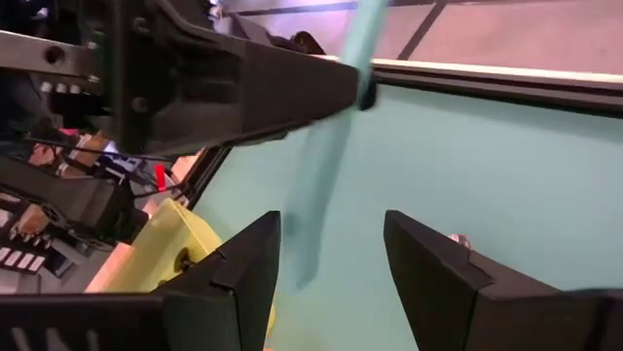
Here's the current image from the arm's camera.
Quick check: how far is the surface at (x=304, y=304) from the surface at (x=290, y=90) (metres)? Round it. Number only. 0.28
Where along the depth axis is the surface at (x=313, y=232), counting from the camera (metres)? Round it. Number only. 0.37
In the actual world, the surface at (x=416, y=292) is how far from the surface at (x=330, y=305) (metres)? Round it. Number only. 0.25
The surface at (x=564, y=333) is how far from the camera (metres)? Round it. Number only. 0.04
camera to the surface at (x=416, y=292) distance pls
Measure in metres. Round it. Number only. 0.08
